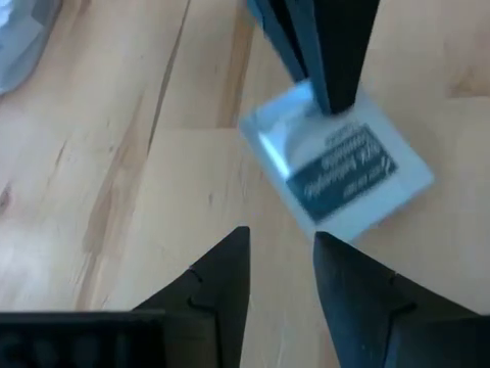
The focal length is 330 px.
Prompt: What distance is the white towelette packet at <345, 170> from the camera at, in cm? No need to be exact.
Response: 12 centimetres from the camera.

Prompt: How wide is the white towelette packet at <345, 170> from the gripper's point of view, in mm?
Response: Maybe 48 millimetres.

